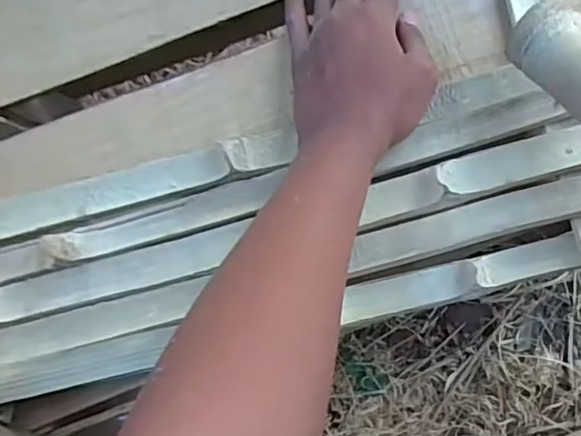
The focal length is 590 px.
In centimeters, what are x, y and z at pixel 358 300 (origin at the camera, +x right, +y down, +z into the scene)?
(5.2, 6.0, 42.8)

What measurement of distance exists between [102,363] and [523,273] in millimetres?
306

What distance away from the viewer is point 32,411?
1.626ft

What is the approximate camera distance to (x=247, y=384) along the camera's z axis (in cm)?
25.4

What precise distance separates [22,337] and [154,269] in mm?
101

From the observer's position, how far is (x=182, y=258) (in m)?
0.48

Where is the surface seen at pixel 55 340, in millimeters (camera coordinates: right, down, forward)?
(-159, 90, 476)

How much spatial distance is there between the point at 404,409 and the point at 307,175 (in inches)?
18.89

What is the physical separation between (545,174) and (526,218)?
0.115ft

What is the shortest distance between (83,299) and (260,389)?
10.37 inches

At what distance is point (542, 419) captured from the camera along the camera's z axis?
696 mm

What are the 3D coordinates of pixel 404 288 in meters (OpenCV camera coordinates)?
(0.084, 0.052, 0.422)

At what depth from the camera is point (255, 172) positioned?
0.46 metres

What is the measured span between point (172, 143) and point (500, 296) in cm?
43.8

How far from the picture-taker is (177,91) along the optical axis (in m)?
0.50

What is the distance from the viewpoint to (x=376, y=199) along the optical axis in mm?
426

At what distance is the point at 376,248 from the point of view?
422 mm

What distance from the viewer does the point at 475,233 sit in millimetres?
397
